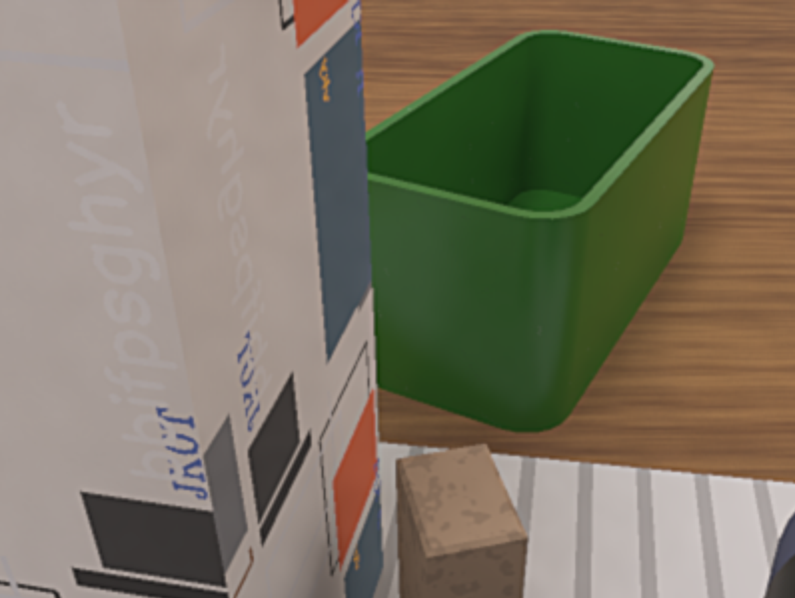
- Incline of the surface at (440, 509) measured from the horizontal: 0°
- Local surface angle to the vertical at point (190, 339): 1°
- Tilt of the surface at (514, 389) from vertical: 0°
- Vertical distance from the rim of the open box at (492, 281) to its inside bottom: 5.9 centimeters
